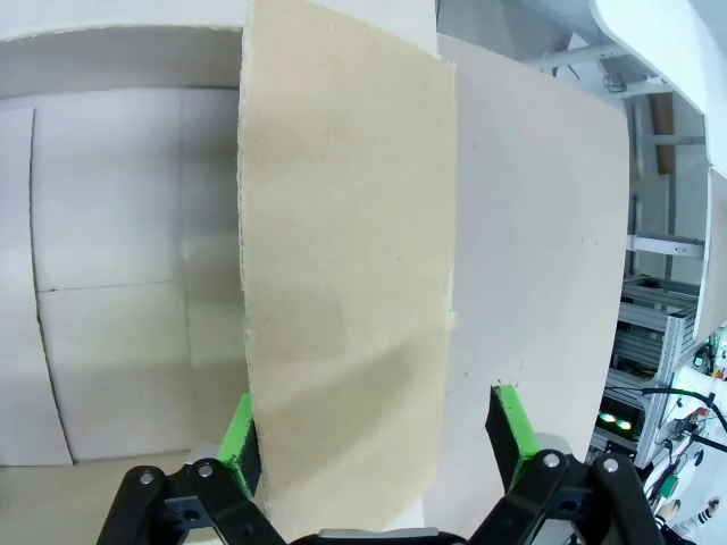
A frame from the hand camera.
> What's nearer the camera in this picture, pixel (536, 258) or pixel (694, 388)?
A) pixel (536, 258)
B) pixel (694, 388)
A) pixel (536, 258)
> Work out how far pixel (621, 476) is from the camera's viewpoint.
A) 0.04 m
B) 0.08 m
C) 0.02 m
B) 0.08 m
> What's the distance between pixel (334, 282) and pixel (694, 388)?
A) 1.47 m
B) 0.79 m
A) 1.47 m
> Tell me which of pixel (292, 319) and pixel (434, 152) is more distant from the lens.
A) pixel (434, 152)
B) pixel (292, 319)
A) pixel (434, 152)
> closest to cam between pixel (334, 282) and pixel (651, 433)?
A) pixel (334, 282)
B) pixel (651, 433)
A) pixel (334, 282)
> What distance separates pixel (434, 152) from pixel (651, 433)?
A) 1.46 m
B) 2.72 m
C) 5.06 m
D) 0.79 m
A) 1.46 m
> need distance pixel (292, 319) to pixel (536, 258)
A) 0.32 m
B) 0.03 m
C) 0.07 m
D) 0.15 m
A) 0.32 m
